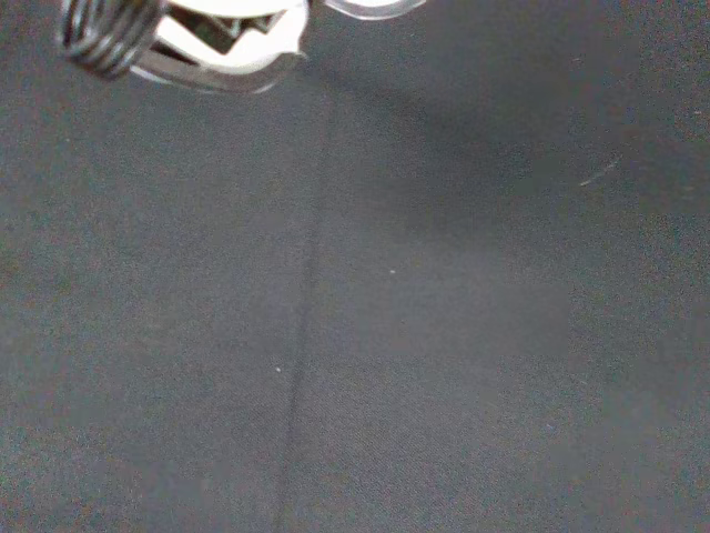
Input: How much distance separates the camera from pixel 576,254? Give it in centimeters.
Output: Around 28.9 cm.
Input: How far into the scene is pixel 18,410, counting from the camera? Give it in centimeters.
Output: Close to 20.5 cm.
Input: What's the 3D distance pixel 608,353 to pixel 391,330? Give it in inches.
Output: ~3.5 in
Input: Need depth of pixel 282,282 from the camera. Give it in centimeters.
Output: 24.8 cm.
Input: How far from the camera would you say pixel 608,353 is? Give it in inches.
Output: That's 10.5 in.
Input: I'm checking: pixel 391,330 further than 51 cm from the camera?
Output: nope
